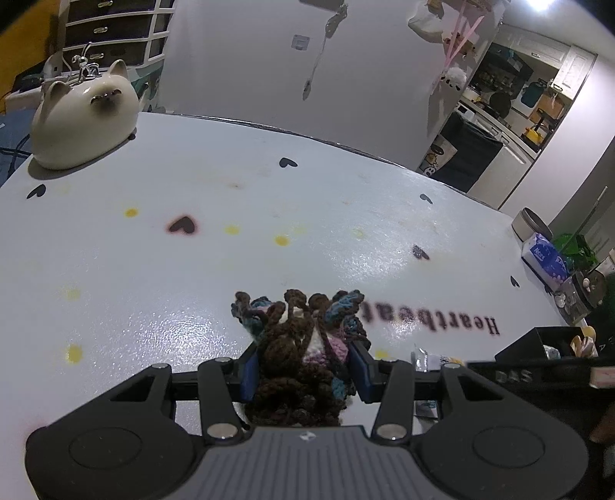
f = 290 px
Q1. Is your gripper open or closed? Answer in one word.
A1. open

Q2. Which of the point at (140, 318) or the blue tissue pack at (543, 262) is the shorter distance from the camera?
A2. The point at (140, 318)

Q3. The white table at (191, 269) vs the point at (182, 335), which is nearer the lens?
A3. The point at (182, 335)

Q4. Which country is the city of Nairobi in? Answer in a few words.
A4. Kenya

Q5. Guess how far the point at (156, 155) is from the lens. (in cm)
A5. 31.9 cm

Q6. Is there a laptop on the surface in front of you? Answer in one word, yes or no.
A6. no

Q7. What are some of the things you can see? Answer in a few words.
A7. table, knotted rope toy, animal-shaped container, drawers, blue-and-white packet

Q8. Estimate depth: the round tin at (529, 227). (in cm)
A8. 52.3 cm

